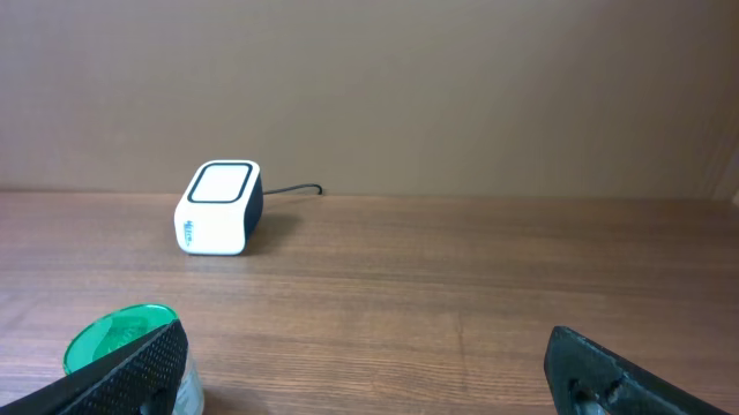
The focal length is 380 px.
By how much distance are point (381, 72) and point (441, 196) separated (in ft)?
0.743

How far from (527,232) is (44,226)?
71.4 cm

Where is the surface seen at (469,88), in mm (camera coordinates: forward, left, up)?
(553, -153, 175)

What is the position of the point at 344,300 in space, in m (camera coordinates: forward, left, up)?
(0.397, 0.023, -0.100)

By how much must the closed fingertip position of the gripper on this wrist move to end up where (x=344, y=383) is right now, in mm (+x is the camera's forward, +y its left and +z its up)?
(209, 17, -109)

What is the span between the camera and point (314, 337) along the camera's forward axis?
1.146 feet

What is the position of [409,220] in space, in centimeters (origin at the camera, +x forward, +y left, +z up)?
(55.9, -6.4, -2.2)

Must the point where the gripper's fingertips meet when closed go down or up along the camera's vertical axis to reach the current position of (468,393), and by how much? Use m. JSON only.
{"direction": "down", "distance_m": 0.112}

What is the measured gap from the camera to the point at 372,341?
344 mm

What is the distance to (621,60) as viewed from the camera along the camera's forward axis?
522mm

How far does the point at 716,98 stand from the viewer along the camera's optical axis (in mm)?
535

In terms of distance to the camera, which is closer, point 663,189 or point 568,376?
point 568,376

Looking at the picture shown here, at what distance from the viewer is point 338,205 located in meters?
0.610

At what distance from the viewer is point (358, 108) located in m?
0.580

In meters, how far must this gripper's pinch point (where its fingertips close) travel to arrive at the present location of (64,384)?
0.060

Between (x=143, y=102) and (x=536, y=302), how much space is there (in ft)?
2.084

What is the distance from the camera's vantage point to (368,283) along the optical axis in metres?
0.423

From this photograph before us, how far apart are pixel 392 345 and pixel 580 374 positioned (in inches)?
10.83

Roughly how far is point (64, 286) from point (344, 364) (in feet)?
1.146

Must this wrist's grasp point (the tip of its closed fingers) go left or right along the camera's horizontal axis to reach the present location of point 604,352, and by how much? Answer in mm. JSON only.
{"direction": "right", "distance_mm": 49}

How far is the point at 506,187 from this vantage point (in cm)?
62.0

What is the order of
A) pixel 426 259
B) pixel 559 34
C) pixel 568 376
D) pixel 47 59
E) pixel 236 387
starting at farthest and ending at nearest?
pixel 47 59 > pixel 559 34 > pixel 426 259 > pixel 236 387 > pixel 568 376

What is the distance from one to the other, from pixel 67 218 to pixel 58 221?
0.012m

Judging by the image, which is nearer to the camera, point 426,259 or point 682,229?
point 426,259

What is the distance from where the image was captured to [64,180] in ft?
2.219

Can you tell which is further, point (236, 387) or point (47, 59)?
point (47, 59)

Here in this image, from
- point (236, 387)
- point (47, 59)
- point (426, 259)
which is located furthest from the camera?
point (47, 59)
